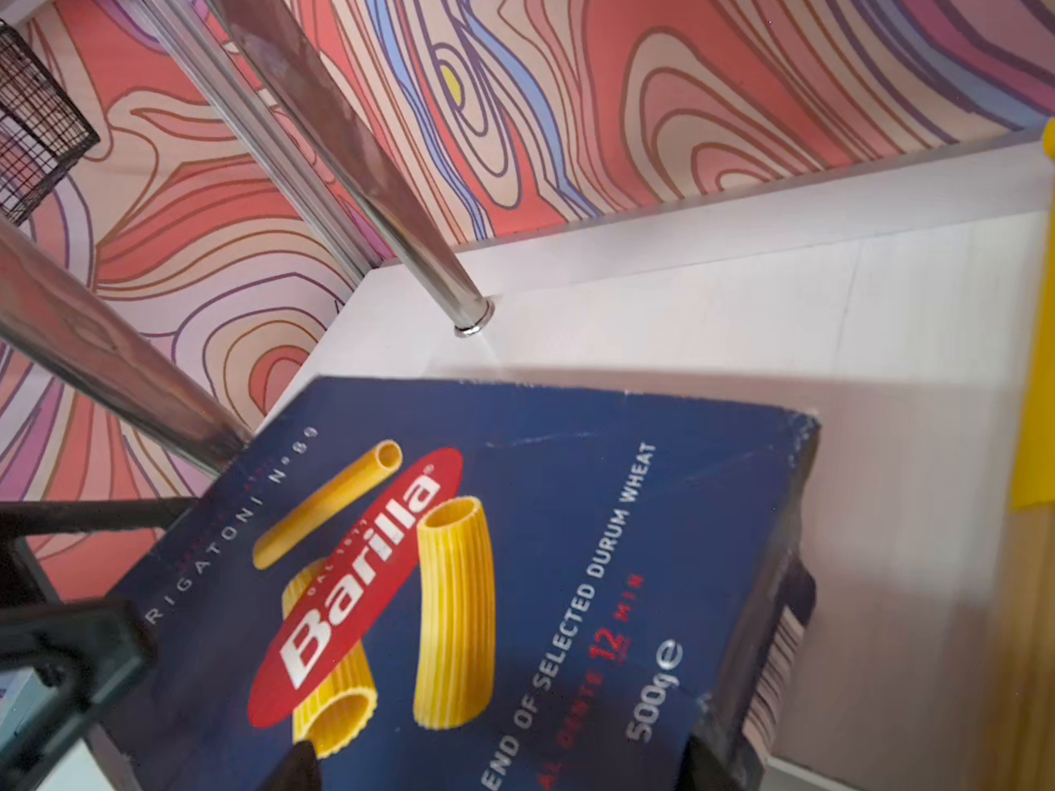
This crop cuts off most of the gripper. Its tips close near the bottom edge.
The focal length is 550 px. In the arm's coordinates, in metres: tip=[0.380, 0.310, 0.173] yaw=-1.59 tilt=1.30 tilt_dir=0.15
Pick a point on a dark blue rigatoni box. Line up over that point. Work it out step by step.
Dark blue rigatoni box: at (638, 495)
Spot straight below the gripper: (495, 776)
Gap right in the image ~ 0.035 m
Gap up in the image ~ 0.053 m
Image right, in the arm's axes = (cos(yaw), sin(yaw)) = (cos(-1.59), sin(-1.59)) = (-0.019, -1.000)
Image up, in the arm's axes = (-sin(yaw), cos(yaw)) = (1.000, -0.019)
Move = gap right * image right + gap up * image up = 0.035 * (-0.019, -1.000) + 0.053 * (1.000, -0.019) = (0.052, -0.036) m
Goal = tip + move = (0.380, 0.310) + (0.052, -0.036) = (0.432, 0.274) m
Distance to move = sqrt(0.052**2 + (-0.036)**2) = 0.063 m
Lined up before the move (within 0.02 m)? 0.063 >= 0.02, so no
